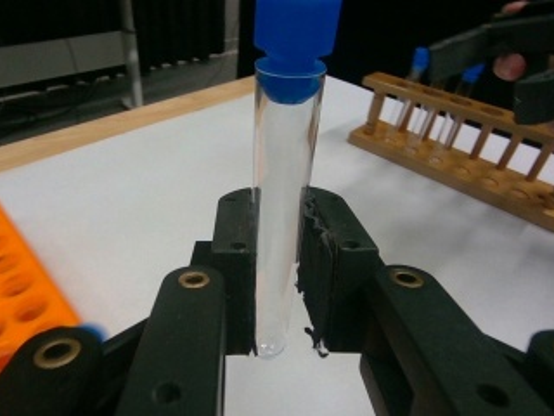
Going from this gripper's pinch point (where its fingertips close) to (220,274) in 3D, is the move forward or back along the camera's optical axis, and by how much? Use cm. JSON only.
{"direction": "back", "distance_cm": 4.2}

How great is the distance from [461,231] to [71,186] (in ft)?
1.26

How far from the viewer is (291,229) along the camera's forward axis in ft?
0.28

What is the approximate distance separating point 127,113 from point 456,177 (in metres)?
0.45

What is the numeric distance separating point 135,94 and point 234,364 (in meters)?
1.84

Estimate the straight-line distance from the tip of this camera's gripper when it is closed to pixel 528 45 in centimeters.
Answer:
24.6

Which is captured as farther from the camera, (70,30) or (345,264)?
(70,30)

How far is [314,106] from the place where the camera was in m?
0.07

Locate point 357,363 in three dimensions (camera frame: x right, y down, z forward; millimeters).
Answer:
(52, 101, 251)

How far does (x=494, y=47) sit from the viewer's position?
0.893 feet

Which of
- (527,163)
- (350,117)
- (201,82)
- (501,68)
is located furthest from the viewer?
(201,82)

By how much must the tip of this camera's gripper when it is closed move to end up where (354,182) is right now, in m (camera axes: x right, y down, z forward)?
(0.084, -0.035, 0.309)

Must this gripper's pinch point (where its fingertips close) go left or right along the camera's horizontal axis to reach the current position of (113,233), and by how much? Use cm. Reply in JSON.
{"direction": "left", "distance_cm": 14.2}

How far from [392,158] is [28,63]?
5.300ft

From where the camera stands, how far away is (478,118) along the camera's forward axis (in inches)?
15.56

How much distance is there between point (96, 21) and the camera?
183.4 cm

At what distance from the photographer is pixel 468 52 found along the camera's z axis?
11.04 inches

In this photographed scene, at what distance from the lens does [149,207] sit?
35.1cm

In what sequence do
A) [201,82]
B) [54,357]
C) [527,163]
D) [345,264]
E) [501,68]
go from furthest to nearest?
[201,82] > [527,163] > [501,68] > [345,264] > [54,357]

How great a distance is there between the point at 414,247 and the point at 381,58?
0.96m

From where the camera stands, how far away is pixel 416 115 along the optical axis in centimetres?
59.1

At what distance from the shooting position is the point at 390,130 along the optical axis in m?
0.50

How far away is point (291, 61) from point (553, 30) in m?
0.27

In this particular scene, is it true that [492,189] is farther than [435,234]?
Yes

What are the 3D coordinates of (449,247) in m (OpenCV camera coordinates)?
(0.156, 0.036, 0.357)

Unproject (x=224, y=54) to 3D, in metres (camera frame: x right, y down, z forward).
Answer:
(-0.397, -1.140, 2.769)

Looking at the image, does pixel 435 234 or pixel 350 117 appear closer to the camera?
pixel 435 234
